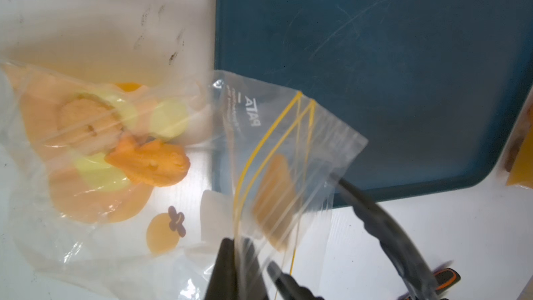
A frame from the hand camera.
What does the cookies measure across? Answer in centimetres. Number only.
3
The cookies: how long? Answer in centimetres. Number only.
6
